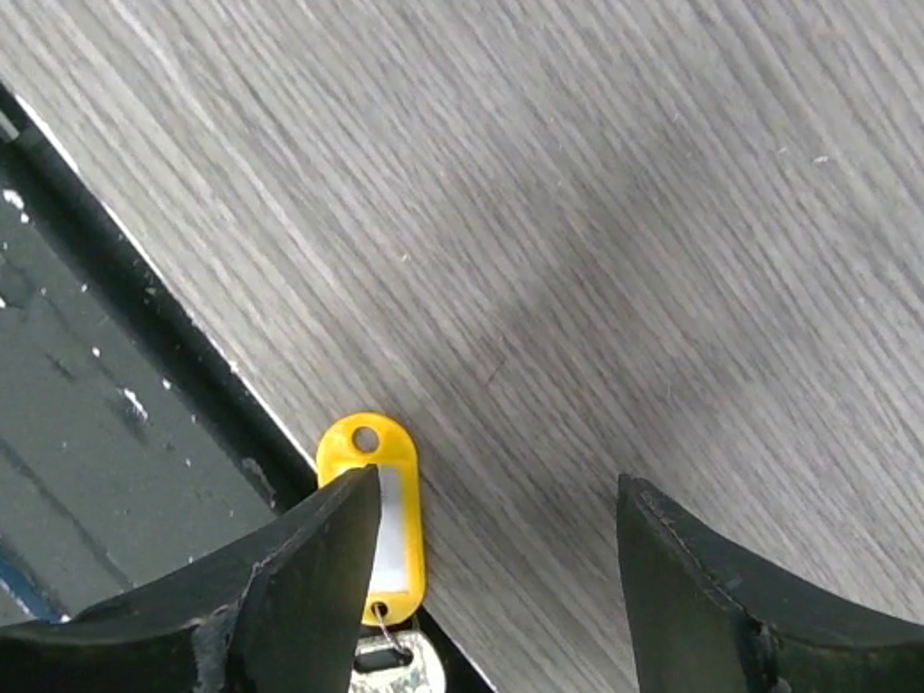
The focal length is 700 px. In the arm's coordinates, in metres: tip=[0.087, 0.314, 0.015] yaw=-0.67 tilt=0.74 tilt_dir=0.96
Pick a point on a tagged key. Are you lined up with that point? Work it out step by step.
Tagged key: at (398, 535)
Spot straight below the gripper: (495, 490)
Error right in the picture ≈ -0.021 m
Error up in the picture ≈ -0.010 m
Picture right, in the arm's axes = (cos(yaw), sin(yaw)) = (cos(-0.67), sin(-0.67)) = (0.784, -0.621)
Picture up, in the arm's axes = (-sin(yaw), cos(yaw)) = (0.621, 0.784)
Move = error right * picture right + error up * picture up = -0.021 * (0.784, -0.621) + (-0.010) * (0.621, 0.784) = (-0.023, 0.005) m
New position = tip + move = (0.087, 0.314) + (-0.023, 0.005) = (0.064, 0.319) m
Length of the move = sqrt((-0.023)^2 + 0.005^2) = 0.024 m
Lined up (within 0.02 m)? 0.024 >= 0.02, so no
